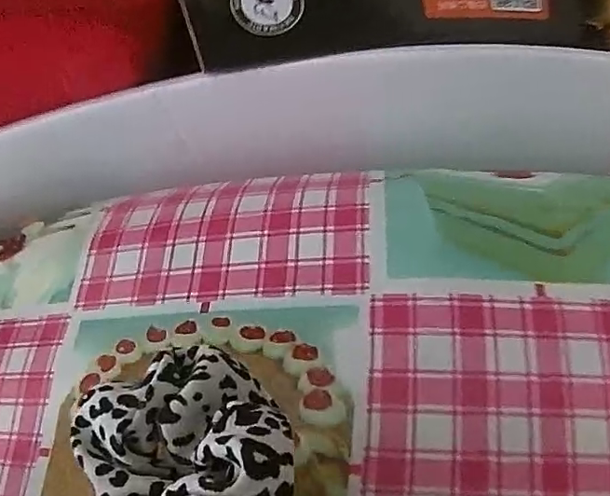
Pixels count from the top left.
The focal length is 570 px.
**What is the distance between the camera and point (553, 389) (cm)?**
17 centimeters.

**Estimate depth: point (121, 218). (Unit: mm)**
253 millimeters.

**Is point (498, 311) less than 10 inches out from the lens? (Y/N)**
Y.

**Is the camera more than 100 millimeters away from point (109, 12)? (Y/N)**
Y.

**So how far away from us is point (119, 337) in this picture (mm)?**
211 millimeters.

